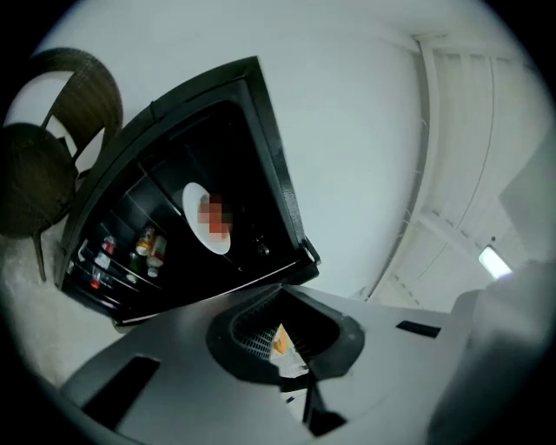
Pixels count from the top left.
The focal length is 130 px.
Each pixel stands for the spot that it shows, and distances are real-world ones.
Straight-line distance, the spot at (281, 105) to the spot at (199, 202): 636 millimetres.
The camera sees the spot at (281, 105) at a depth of 527 millimetres.
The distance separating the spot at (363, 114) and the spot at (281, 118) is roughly 552 millimetres.
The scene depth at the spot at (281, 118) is 568 millimetres.
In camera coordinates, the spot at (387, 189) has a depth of 1057 millimetres.
